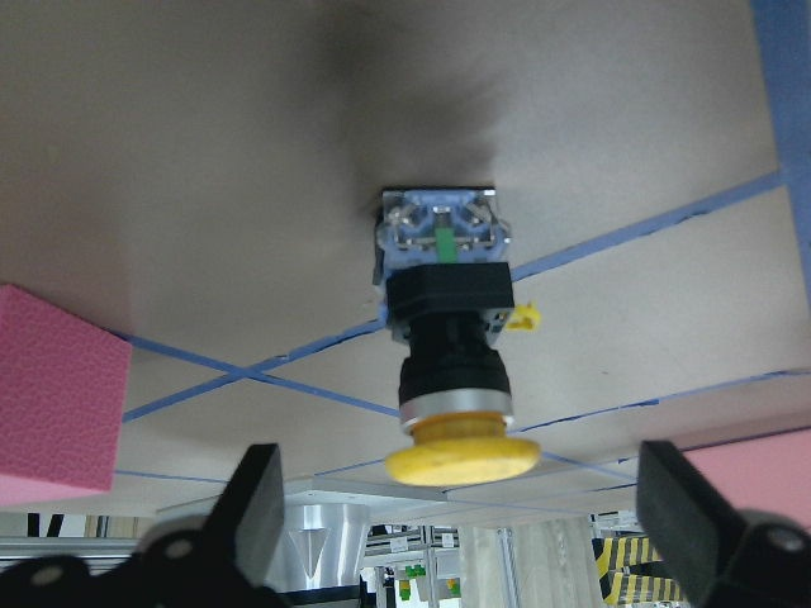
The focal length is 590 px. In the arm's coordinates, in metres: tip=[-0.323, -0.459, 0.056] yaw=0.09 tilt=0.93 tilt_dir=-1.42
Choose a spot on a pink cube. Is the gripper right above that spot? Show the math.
Pink cube: pixel (63, 367)
Going straight down, the gripper lands at: (436, 234)
Offset right in the image: about -0.131 m
Offset up in the image: about -0.031 m
Image right, in the arm's axes = (cos(yaw), sin(yaw)) = (cos(0.09), sin(0.09)) = (0.996, 0.090)
Image up, in the arm's axes = (-sin(yaw), cos(yaw)) = (-0.090, 0.996)
Move = offset right * image right + offset up * image up = -0.131 * (0.996, 0.090) + (-0.031) * (-0.090, 0.996) = (-0.128, -0.043) m
New position = tip + move = (-0.323, -0.459) + (-0.128, -0.043) = (-0.451, -0.502) m
Length of the move = sqrt((-0.128)^2 + (-0.043)^2) = 0.135 m
Lined up (within 0.02 m)? 0.135 >= 0.02, so no
